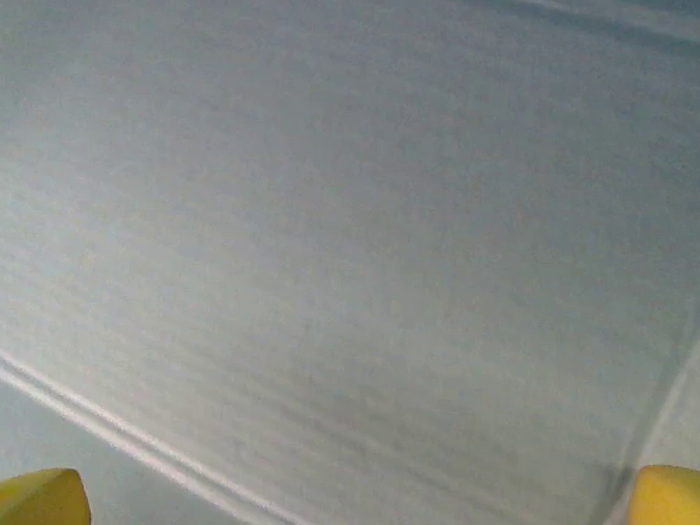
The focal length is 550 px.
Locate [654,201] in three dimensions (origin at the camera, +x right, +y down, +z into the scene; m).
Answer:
(0.055, -0.011, 0.099)

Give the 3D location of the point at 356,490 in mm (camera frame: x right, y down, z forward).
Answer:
(2, 52, 122)

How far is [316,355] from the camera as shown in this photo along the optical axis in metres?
0.124

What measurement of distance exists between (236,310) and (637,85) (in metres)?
0.095

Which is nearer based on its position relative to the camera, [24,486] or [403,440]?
[24,486]

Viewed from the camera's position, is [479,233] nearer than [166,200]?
Yes

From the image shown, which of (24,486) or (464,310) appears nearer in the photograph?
(24,486)

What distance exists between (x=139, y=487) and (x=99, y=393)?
0.028 meters

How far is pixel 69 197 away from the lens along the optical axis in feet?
0.477

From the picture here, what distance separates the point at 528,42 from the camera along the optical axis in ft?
0.345

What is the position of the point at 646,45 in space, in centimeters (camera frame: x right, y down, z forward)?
(5.3, -3.9, 9.9)

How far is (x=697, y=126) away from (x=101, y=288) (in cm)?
13.9

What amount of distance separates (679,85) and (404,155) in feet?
0.166

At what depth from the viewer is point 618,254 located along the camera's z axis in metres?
0.102

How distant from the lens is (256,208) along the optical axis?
0.127 meters

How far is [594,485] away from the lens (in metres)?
0.105

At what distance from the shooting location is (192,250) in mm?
133

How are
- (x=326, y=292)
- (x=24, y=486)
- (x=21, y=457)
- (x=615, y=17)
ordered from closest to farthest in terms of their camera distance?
1. (x=24, y=486)
2. (x=615, y=17)
3. (x=326, y=292)
4. (x=21, y=457)

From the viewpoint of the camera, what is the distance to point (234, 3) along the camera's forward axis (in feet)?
0.412

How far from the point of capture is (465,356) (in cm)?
11.3

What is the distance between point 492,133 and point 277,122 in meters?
0.047

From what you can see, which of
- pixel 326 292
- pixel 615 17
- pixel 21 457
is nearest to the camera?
pixel 615 17

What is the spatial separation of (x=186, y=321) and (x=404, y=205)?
6.2 cm
